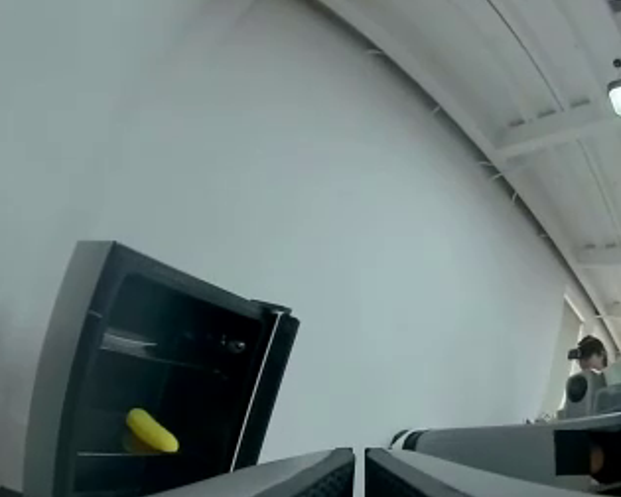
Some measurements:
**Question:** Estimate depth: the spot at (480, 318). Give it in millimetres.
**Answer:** Roughly 1943 mm

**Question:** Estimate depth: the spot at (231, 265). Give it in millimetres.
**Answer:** Roughly 1292 mm

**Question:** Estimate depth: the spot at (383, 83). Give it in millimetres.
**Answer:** Roughly 1794 mm

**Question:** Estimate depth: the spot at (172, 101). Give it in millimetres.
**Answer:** Roughly 1245 mm

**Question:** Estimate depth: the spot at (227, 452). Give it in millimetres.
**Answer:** Roughly 574 mm

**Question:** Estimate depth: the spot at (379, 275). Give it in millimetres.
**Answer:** Roughly 1609 mm

